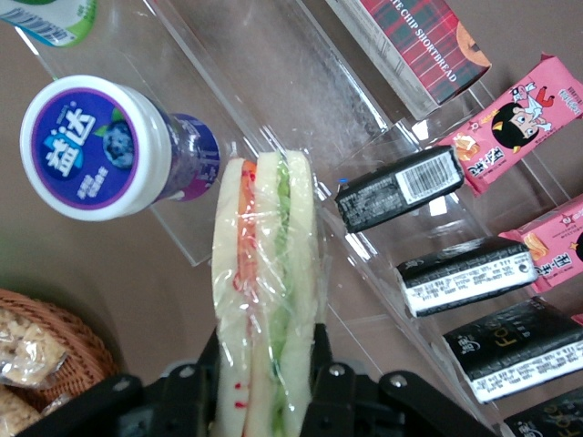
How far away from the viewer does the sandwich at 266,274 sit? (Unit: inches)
about 5 inches
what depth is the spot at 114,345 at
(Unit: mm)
about 404 millimeters
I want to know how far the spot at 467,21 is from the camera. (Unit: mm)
about 317 millimeters
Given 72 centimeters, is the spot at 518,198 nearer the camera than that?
yes
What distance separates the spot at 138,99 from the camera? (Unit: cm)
about 13 centimeters
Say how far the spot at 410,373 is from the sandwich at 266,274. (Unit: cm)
about 6 centimeters
